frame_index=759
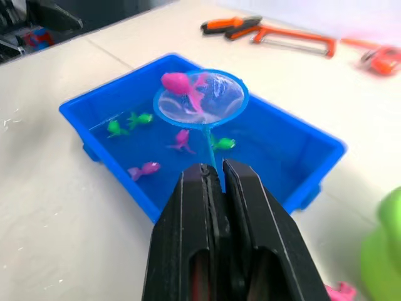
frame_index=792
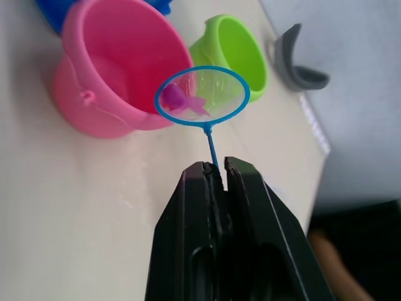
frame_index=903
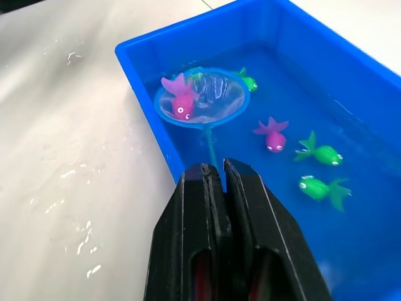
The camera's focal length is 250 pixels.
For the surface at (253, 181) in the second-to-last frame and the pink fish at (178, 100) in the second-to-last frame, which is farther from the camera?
pink fish at (178, 100) in the second-to-last frame
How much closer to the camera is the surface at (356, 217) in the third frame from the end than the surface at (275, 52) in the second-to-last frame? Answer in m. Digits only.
0.330
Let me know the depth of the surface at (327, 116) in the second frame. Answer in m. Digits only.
0.705
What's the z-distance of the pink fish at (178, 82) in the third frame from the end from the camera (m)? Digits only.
0.205
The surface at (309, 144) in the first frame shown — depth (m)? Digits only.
0.267
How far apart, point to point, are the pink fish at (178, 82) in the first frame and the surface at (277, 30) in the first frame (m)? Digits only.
0.490
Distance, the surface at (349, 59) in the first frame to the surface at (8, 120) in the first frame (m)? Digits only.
0.649
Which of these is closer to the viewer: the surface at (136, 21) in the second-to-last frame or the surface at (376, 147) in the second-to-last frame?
surface at (136, 21) in the second-to-last frame
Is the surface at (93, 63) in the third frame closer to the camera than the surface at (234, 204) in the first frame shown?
no
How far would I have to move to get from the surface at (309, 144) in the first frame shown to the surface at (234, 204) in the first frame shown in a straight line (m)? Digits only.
0.228
